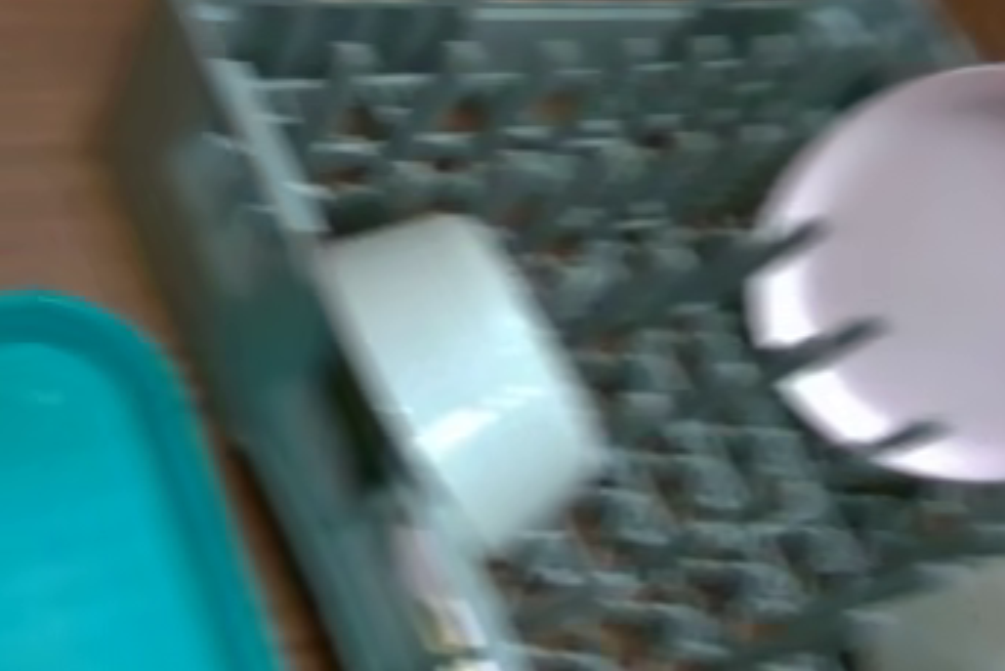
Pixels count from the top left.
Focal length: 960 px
The breadth of the small white cup at [449, 341] is about 5.4 cm.
The estimate for the length of the small white cup at [449, 341] is 10.1 cm.
The distance between the camera and the small white cup at [449, 341] comes out to 26.8 cm.
